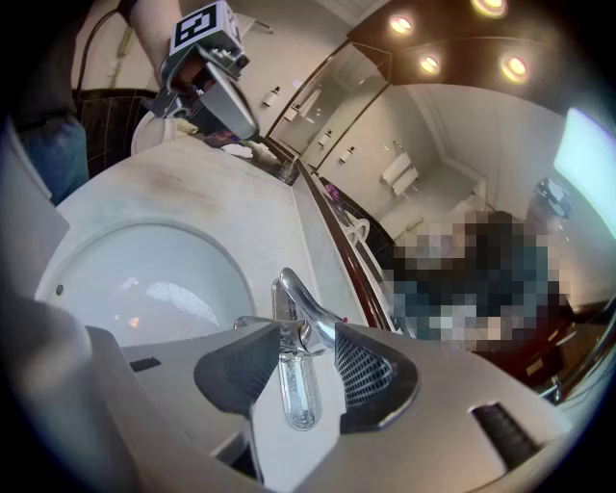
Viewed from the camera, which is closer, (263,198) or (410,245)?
(263,198)

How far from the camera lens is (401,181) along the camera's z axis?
137.9 centimetres

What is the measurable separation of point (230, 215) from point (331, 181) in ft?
4.192

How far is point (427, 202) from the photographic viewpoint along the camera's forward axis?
53.77 inches

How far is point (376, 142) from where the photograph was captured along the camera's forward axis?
113.9 cm

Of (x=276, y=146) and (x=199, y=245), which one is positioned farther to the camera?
(x=276, y=146)

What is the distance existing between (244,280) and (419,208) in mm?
1920

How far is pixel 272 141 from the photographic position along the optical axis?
968 mm

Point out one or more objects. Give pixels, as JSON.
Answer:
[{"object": "lever", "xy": [295, 385]}]

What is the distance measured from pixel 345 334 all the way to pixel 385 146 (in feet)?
5.512

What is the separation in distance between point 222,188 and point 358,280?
0.459 meters

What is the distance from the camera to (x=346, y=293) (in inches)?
11.07

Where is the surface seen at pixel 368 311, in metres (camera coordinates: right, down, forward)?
(0.101, 0.108, 0.227)

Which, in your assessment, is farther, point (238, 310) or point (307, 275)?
point (307, 275)

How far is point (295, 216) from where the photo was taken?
571mm

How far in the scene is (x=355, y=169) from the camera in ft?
4.314

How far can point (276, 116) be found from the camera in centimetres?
87.5

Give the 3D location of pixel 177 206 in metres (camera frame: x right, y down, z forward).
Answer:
(-0.289, -0.093, 0.250)
